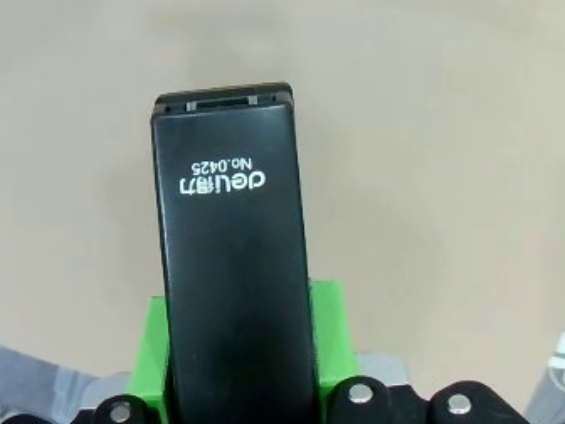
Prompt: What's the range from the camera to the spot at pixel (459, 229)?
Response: approximately 41.2 centimetres

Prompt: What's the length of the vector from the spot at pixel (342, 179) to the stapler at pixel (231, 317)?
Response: approximately 29.0 centimetres

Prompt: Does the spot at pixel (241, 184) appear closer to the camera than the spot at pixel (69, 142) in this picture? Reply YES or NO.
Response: YES

